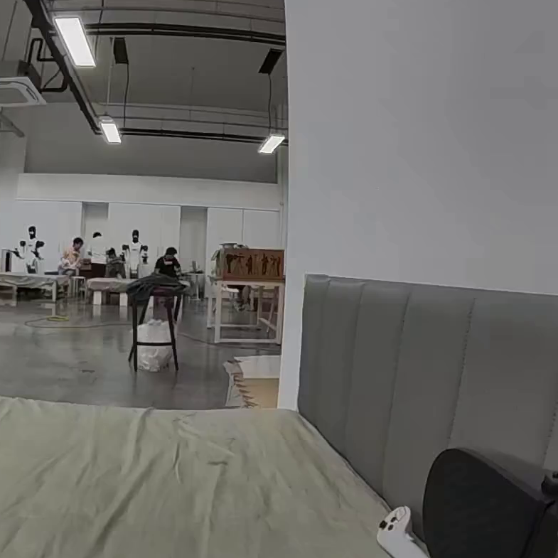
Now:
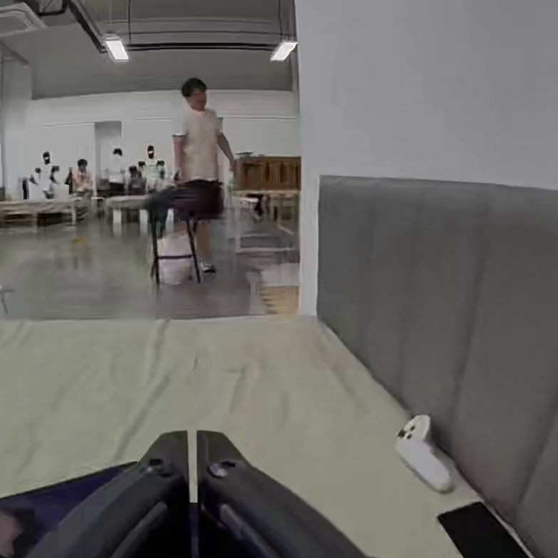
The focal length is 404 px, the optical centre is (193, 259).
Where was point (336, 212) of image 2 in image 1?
[321, 312]
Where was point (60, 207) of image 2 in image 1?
[41, 283]
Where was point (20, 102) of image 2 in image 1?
[11, 173]
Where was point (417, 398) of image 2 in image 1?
[396, 490]
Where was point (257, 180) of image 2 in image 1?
[239, 271]
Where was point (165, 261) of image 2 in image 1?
[144, 347]
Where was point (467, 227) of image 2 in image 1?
[448, 329]
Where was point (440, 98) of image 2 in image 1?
[425, 205]
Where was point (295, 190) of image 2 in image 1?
[276, 283]
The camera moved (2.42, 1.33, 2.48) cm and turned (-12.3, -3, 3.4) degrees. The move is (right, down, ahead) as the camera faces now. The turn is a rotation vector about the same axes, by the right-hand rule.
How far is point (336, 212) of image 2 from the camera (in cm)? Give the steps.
In image 1: (321, 312)
Lens distortion: too large to triangulate
Estimated depth ≈ 89.5 cm
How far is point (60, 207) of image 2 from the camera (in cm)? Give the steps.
In image 1: (41, 283)
Lens distortion: too large to triangulate
Estimated depth ≈ 687.6 cm
